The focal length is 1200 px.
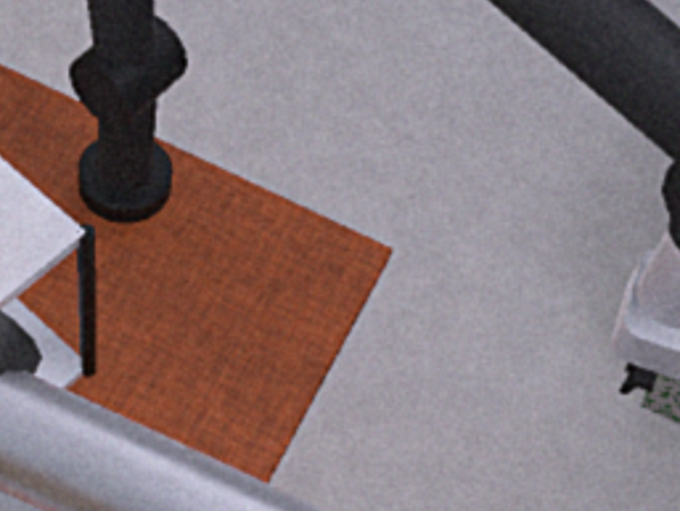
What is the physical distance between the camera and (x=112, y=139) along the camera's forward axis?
3.847ft

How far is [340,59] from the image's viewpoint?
2.635 meters

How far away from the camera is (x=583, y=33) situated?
0.752 metres

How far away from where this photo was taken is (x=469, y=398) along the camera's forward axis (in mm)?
2255

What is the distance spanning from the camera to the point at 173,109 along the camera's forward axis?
8.172ft

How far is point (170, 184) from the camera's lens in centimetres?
126.7

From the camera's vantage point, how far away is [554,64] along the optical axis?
272.3 centimetres
